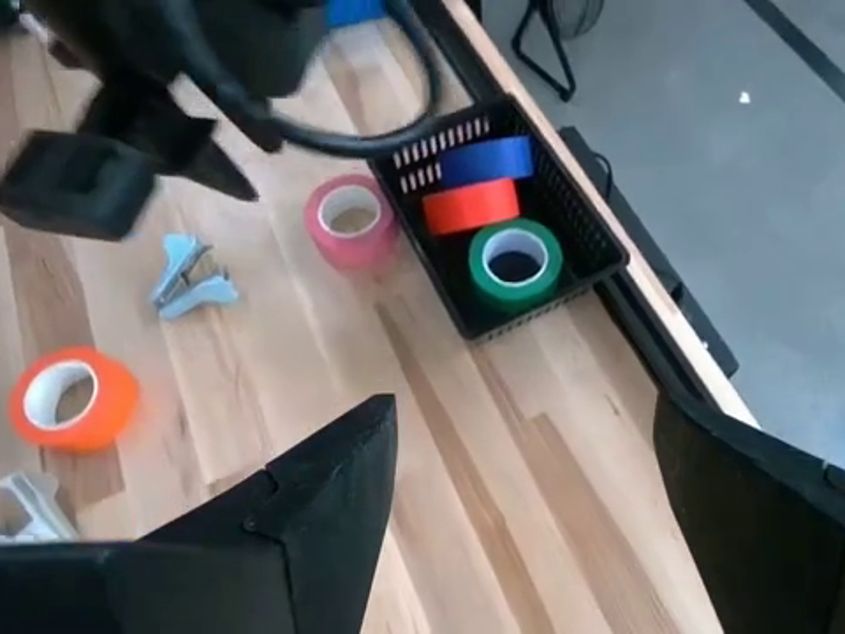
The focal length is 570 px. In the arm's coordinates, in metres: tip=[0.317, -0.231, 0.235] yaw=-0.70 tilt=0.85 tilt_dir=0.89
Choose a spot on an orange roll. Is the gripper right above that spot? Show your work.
Orange roll: pixel (88, 432)
Spot straight below the gripper: (505, 550)
Error right in the image ≈ -0.245 m
Error up in the image ≈ 0.060 m
Image right, in the arm's axes = (cos(yaw), sin(yaw)) = (cos(-0.70), sin(-0.70)) = (0.765, -0.644)
Image up, in the arm's axes = (-sin(yaw), cos(yaw)) = (0.644, 0.765)
Move = error right * image right + error up * image up = -0.245 * (0.765, -0.644) + 0.060 * (0.644, 0.765) = (-0.149, 0.204) m
Target = tip + move = (0.317, -0.231) + (-0.149, 0.204) = (0.168, -0.027) m
Distance to move = sqrt((-0.149)^2 + 0.204^2) = 0.253 m
Lined up (within 0.02 m)? 0.253 >= 0.02, so no
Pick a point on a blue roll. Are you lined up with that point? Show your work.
Blue roll: pixel (495, 159)
Spot straight below the gripper: (505, 550)
Error right in the image ≈ -0.005 m
Error up in the image ≈ 0.220 m
Image right, in the arm's axes = (cos(yaw), sin(yaw)) = (cos(-0.70), sin(-0.70)) = (0.765, -0.644)
Image up, in the arm's axes = (-sin(yaw), cos(yaw)) = (0.644, 0.765)
Move = error right * image right + error up * image up = -0.005 * (0.765, -0.644) + 0.220 * (0.644, 0.765) = (0.138, 0.172) m
Target = tip + move = (0.317, -0.231) + (0.138, 0.172) = (0.455, -0.059) m
Distance to move = sqrt(0.138^2 + 0.172^2) = 0.221 m
Lined up (within 0.02 m)? 0.221 >= 0.02, so no
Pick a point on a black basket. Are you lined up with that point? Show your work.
Black basket: pixel (553, 203)
Spot straight below the gripper: (505, 550)
Error right in the image ≈ 0.036 m
Error up in the image ≈ 0.218 m
Image right, in the arm's axes = (cos(yaw), sin(yaw)) = (cos(-0.70), sin(-0.70)) = (0.765, -0.644)
Image up, in the arm's axes = (-sin(yaw), cos(yaw)) = (0.644, 0.765)
Move = error right * image right + error up * image up = 0.036 * (0.765, -0.644) + 0.218 * (0.644, 0.765) = (0.168, 0.144) m
Target = tip + move = (0.317, -0.231) + (0.168, 0.144) = (0.485, -0.087) m
Distance to move = sqrt(0.168^2 + 0.144^2) = 0.221 m
Lined up (within 0.02 m)? 0.221 >= 0.02, so no
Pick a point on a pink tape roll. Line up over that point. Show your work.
Pink tape roll: pixel (354, 249)
Spot straight below the gripper: (505, 550)
Error right in the image ≈ -0.100 m
Error up in the image ≈ 0.187 m
Image right, in the arm's axes = (cos(yaw), sin(yaw)) = (cos(-0.70), sin(-0.70)) = (0.765, -0.644)
Image up, in the arm's axes = (-sin(yaw), cos(yaw)) = (0.644, 0.765)
Move = error right * image right + error up * image up = -0.100 * (0.765, -0.644) + 0.187 * (0.644, 0.765) = (0.044, 0.207) m
Target = tip + move = (0.317, -0.231) + (0.044, 0.207) = (0.361, -0.024) m
Distance to move = sqrt(0.044^2 + 0.207^2) = 0.212 m
Lined up before the move (within 0.02 m)? 0.212 >= 0.02, so no
